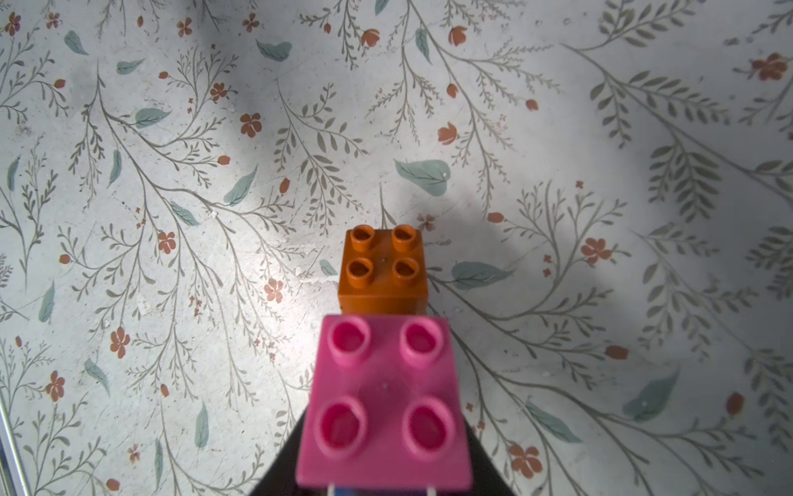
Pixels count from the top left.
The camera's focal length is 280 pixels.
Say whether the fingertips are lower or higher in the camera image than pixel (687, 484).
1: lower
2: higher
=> 2
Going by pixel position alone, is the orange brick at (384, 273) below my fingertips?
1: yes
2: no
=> 2
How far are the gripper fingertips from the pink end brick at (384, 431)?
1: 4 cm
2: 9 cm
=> 1
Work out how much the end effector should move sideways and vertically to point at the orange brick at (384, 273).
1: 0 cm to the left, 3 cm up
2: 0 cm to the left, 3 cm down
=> 1
